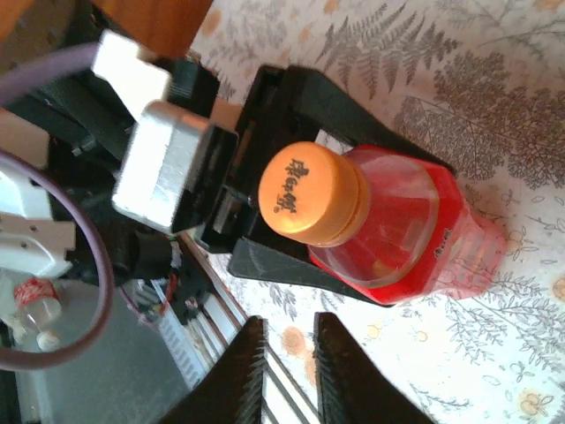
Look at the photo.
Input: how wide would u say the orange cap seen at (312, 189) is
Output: 3.3 cm
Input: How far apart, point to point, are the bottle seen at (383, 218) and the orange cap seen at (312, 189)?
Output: 3.2 cm
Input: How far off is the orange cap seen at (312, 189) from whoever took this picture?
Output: 9.5 cm
